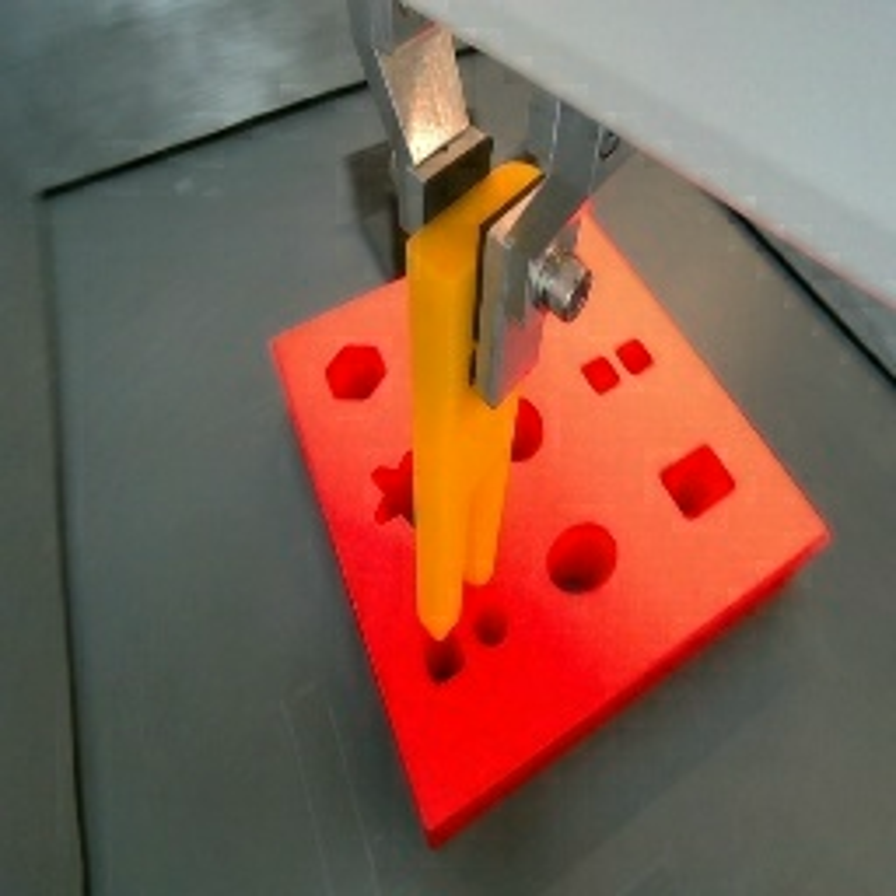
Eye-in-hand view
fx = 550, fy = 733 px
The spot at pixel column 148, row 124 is 0.7in above the table.
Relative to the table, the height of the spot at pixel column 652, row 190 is 0.0in.
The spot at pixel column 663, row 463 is 1.9in above the table.
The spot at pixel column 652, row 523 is 1.9in above the table.
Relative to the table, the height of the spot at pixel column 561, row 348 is 1.9in.
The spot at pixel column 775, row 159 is 10.1in above the table.
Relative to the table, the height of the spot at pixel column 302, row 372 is 1.8in.
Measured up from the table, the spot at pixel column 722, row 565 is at 1.9in.
